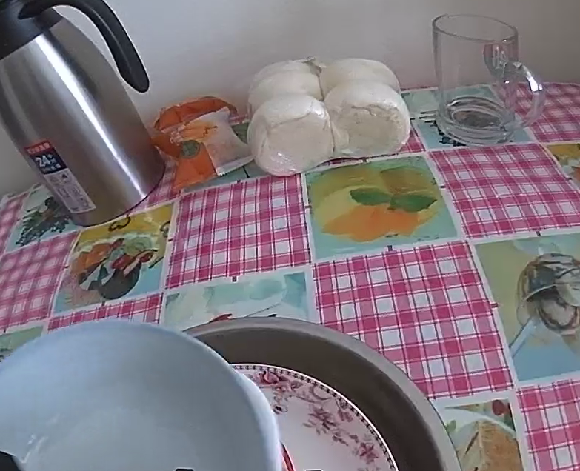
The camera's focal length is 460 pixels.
How far is the surface at x=379, y=375 located from the surface at x=403, y=389 (cm)? Answer in JSON.
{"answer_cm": 1.5}
From where the camera is, is the surface at x=339, y=162 the more distant one compared to the surface at x=550, y=230? Answer in JSON.
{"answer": true}
what is distance of the surface at x=379, y=375 to the camera
I need it in cm. Answer in JSON.
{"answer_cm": 21.7}
The surface at x=192, y=322 from the surface at x=166, y=97, distance (cm)? Answer in JSON.
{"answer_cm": 34.0}
From this vantage point, how far off is the surface at x=166, y=97 (cm)? Answer in JSON.
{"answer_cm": 55.5}
From where this photo was taken, how far away is the surface at x=35, y=96 (cm)? Answer in JSON.
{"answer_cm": 36.7}
Pick the farther one: the surface at x=403, y=389 or the surface at x=192, y=322. Answer in JSON.
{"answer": "surface at x=192, y=322"}
What's the as-the-crow-flies distance from the surface at x=339, y=162 to the surface at x=35, y=96 (cm)? Answer in JSON.
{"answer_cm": 29.1}
